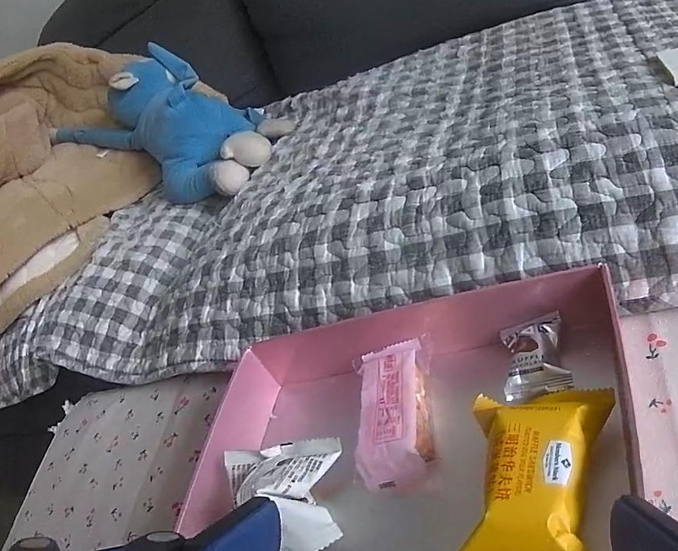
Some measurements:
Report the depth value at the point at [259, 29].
34.6 inches
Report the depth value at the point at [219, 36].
35.6 inches
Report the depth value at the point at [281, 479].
11.9 inches
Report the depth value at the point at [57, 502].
19.1 inches
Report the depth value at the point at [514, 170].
15.3 inches
